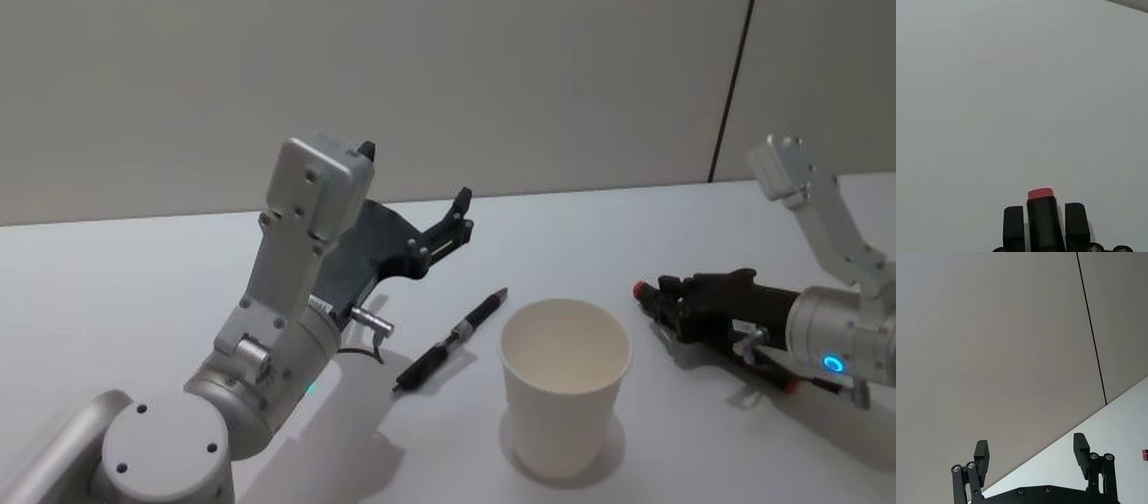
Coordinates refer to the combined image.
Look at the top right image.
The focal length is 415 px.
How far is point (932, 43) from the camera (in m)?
0.272
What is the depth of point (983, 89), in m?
0.244
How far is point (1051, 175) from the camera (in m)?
0.206
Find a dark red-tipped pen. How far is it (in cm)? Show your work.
Pixel: (1041, 241)
Edges: (1031, 247), (1064, 244)
Span in pixels = √((1064 − 1031)² + (247 − 244)²) = 33 px
True span ≈ 1.2 cm
Distance from the camera = focal length × true span / span in pixels = 415 × 1.2 / 33 = 15.1 cm
